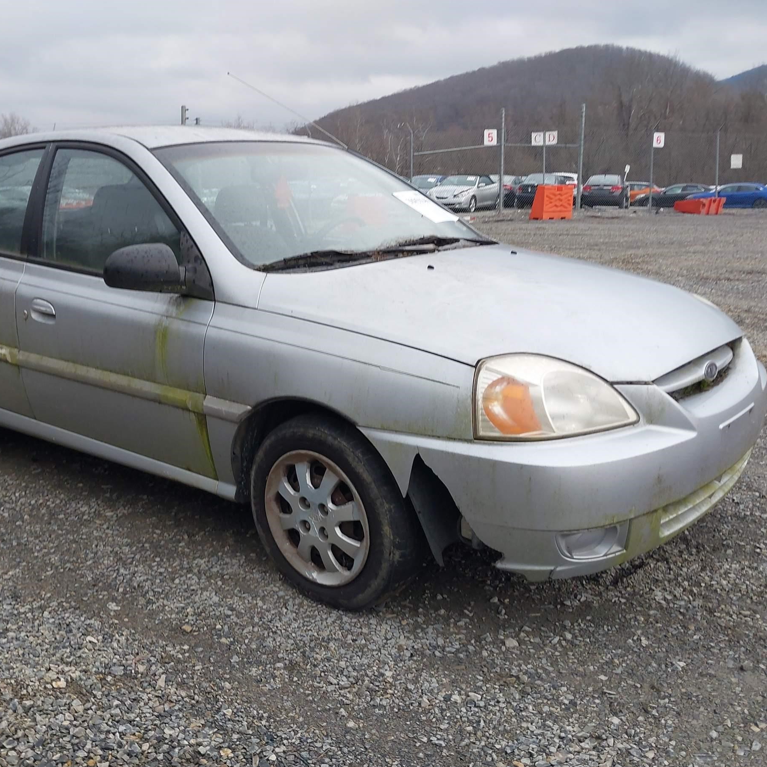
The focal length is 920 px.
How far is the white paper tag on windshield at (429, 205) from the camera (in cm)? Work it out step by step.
Endpoints: (392, 193), (458, 219)
Real size ≈ 33.2 cm
Apparent size = √((458 − 392)² + (219 − 193)²) = 71 px
Distance = focal length × real size ÷ apparent size = 920 × 33.2 ÷ 71 = 430.2 cm
